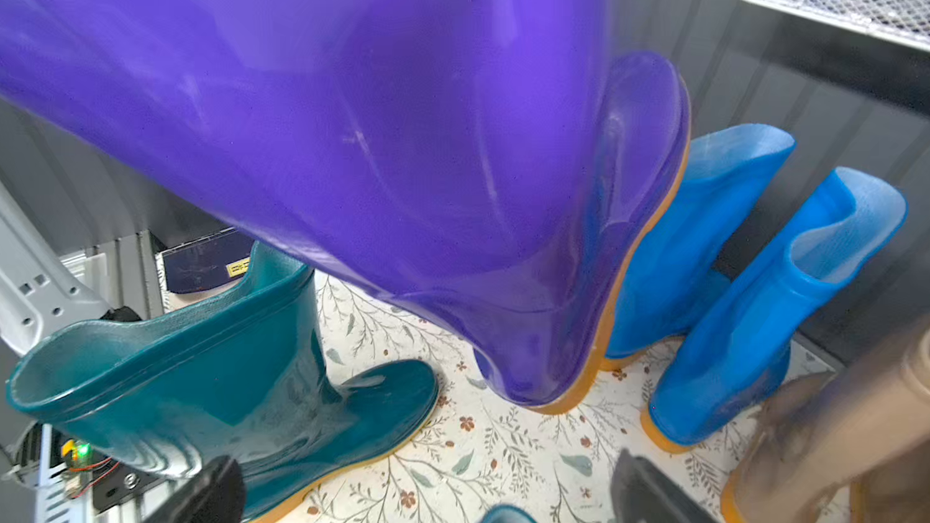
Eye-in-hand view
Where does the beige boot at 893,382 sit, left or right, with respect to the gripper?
Right.

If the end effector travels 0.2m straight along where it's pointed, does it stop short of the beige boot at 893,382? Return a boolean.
False

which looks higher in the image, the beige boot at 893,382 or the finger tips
The beige boot at 893,382.

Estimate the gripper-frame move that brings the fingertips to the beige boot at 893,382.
Right 0.263m; down 0.087m; forward 0.121m.

